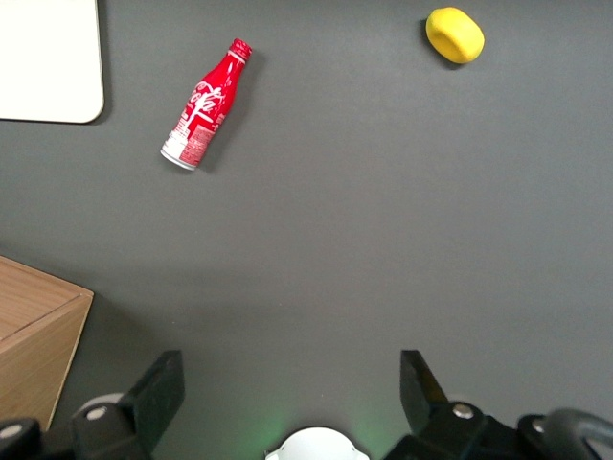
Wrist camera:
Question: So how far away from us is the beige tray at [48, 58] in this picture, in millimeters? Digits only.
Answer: 516

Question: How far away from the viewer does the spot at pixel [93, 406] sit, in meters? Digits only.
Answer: 0.100

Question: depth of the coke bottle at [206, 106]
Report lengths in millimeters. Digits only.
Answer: 489

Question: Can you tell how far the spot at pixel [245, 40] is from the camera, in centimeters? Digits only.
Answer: 51.9

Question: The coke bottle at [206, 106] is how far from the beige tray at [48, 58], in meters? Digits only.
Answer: 0.246

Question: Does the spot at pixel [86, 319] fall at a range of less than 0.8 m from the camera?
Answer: yes

